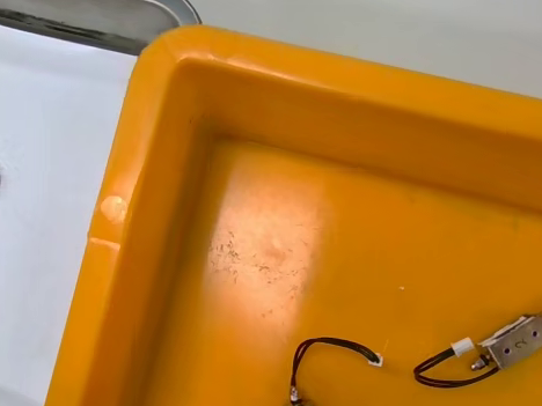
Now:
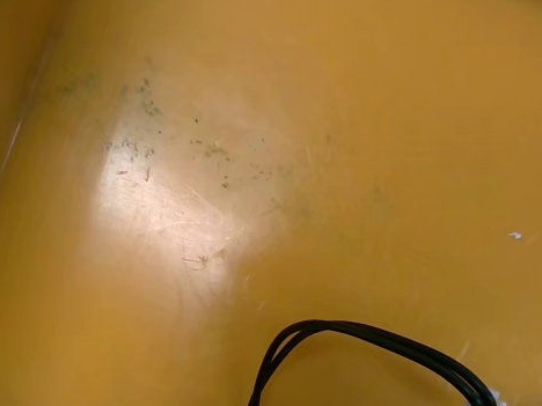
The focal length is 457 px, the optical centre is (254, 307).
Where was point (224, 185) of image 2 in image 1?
[268, 282]
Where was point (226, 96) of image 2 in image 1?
[265, 243]
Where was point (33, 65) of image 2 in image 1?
[182, 242]
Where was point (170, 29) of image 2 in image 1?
[238, 218]
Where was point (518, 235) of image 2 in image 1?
[406, 287]
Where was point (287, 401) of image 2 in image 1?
[308, 375]
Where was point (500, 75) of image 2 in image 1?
[387, 216]
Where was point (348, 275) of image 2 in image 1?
[328, 315]
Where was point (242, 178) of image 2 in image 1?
[276, 278]
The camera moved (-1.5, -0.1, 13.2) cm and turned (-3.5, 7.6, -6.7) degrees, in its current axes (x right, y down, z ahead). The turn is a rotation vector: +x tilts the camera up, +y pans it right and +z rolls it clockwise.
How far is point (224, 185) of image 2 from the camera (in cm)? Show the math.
Match in image 1: (268, 282)
Lens distortion: small
Corrected for the turn = (268, 282) rotated by (3.5, -7.6, 6.7) degrees = (212, 252)
Parallax in y = 252 - 185 = 67 px
Pixels from centre = 252 - 307 = -55 px
Depth = (focal length · move down - pixels from centre · move ahead) / parallax = (457 · (-0.1) - (-55) · 13.2) / 67 = (-45.7 - (-726)) / 67 = 680.3 / 67 = 10.2 cm
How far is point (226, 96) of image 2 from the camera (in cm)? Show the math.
Match in image 1: (265, 243)
Lens distortion: small
Corrected for the turn = (265, 243) rotated by (3.5, -7.6, 6.7) degrees = (213, 212)
Parallax in y = 212 - 96 = 116 px
Pixels from centre = 212 - 307 = -95 px
Depth = (focal length · move down - pixels from centre · move ahead) / parallax = (457 · (-0.1) - (-95) · 13.2) / 116 = (-45.7 - (-1254)) / 116 = 1208.3 / 116 = 10.4 cm
